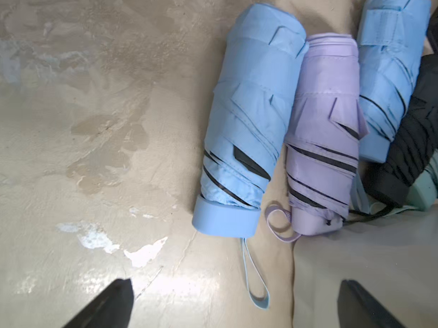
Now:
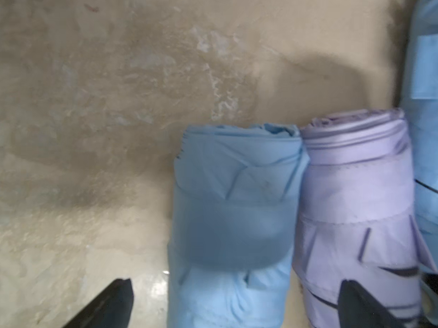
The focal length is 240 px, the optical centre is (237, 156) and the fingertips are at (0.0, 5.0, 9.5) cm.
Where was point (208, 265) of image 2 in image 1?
[250, 84]
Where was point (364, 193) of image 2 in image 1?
[336, 75]
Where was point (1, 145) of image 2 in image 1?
out of view
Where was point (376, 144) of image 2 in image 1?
[344, 47]
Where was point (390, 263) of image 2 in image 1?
[345, 123]
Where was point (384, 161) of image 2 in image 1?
[347, 59]
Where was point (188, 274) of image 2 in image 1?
[239, 86]
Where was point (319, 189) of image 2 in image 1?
[310, 71]
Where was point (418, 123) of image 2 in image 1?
[363, 61]
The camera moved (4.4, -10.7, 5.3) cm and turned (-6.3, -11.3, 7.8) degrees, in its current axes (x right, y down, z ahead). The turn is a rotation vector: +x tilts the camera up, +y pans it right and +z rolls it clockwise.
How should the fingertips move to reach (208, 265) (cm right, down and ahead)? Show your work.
Match in image 1: (250, 84)
Lens distortion: small
With the camera's turn undone = (250, 84) rotated by (6.3, 11.3, -7.8) degrees = (287, 47)
Disparity in y = 47 - 265 = -218 px
Pixels from centre = 47 - 156 = -109 px
Depth = (focal length · move down - pixels from centre · move ahead) / disparity = (240 · (-10.7) - (-109) · 5.3) / (-218) = (-2568 - (-577.7)) / (-218) = -1990.3 / (-218) = 9.1 cm
Right of the camera ≈ -1.1 cm
Down from the camera ≈ 3.9 cm
From the fingertips = (right, down, depth) - fingertips = (-1.1, 3.9, 9.1) - (0.0, 5.0, 9.5) = (-1.1, -1.1, -0.4) cm
Is that point where the fingertips would close? maybe
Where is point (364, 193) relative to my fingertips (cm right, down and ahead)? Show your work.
Match in image 1: (336, 75)
Lens distortion: small
With the camera's turn undone = (336, 75) rotated by (6.3, 11.3, -7.8) degrees = (388, 15)
Disparity in y = 15 - 193 = -178 px
Pixels from centre = 15 - 156 = -141 px
Depth = (focal length · move down - pixels from centre · move ahead) / disparity = (240 · (-10.7) - (-141) · 5.3) / (-178) = (-2568 - (-747.3)) / (-178) = -1820.7 / (-178) = 10.2 cm
Right of the camera = (x - centre x) · depth / focal length = (364 - 237) · 10.2 / 240 = 5.4 cm
Down from the camera = (y - centre y) · depth / focal length = (193 - 156) · 10.2 / 240 = 1.6 cm
From the fingertips = (right, down, depth) - fingertips = (5.4, 1.6, 10.2) - (0.0, 5.0, 9.5) = (5.4, -3.4, 0.7) cm
Is that point where the fingertips would close? no
